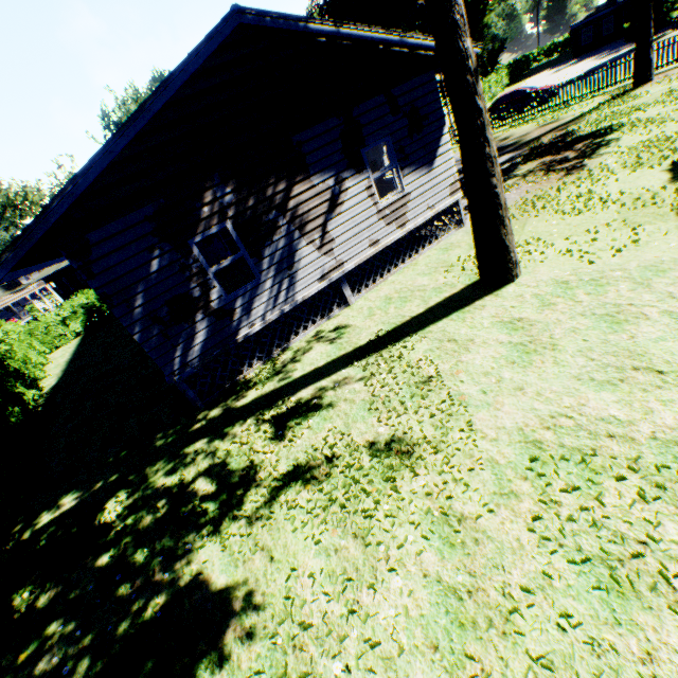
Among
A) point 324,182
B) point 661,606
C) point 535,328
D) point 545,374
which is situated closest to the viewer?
point 661,606

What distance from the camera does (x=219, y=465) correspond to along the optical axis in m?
6.49

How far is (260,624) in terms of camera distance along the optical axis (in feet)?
12.8

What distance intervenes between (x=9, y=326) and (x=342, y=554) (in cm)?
2412

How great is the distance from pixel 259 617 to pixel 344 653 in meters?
1.17

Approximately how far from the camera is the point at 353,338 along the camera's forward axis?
836cm

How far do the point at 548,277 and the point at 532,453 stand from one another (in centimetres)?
451

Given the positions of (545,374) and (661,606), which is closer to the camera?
(661,606)

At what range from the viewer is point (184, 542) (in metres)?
5.29

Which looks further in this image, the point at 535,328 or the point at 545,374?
the point at 535,328

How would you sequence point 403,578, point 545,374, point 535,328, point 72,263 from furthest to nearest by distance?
1. point 72,263
2. point 535,328
3. point 545,374
4. point 403,578

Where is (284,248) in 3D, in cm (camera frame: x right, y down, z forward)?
(-138, -229, 855)

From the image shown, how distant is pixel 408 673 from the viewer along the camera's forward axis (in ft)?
10.1

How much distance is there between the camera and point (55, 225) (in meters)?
6.30

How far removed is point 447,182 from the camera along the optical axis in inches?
417

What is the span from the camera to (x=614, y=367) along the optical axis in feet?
15.6

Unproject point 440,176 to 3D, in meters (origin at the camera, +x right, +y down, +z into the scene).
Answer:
(3.10, -4.98, 10.38)

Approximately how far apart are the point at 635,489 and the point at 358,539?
306 centimetres

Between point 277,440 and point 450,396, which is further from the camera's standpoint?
point 277,440

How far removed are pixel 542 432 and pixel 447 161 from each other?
8959 mm

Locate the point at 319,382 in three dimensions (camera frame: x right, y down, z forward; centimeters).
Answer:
(-43, 96, 739)

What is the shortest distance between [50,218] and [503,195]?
27.5 ft

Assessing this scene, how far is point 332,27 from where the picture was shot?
7277 mm
